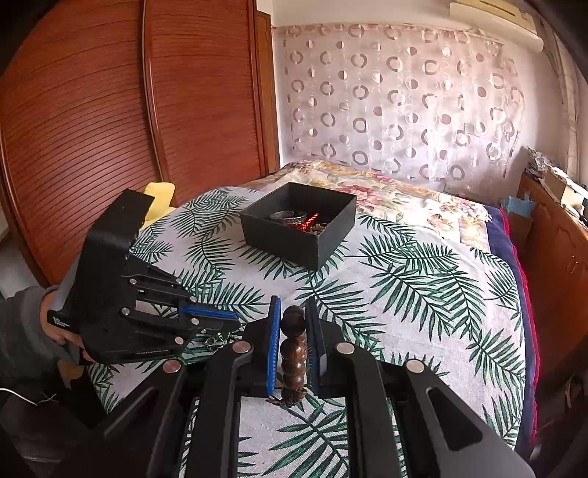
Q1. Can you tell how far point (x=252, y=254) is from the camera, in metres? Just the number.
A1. 0.326

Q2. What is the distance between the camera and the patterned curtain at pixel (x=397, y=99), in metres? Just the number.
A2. 1.467

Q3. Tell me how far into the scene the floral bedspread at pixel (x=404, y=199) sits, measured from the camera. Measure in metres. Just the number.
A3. 1.097

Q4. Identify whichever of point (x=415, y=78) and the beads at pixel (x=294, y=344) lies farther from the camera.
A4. point (x=415, y=78)

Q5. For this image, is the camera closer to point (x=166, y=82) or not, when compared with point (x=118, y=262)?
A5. nope

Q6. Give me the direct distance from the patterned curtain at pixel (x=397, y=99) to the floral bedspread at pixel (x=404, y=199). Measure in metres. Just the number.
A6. 1.097

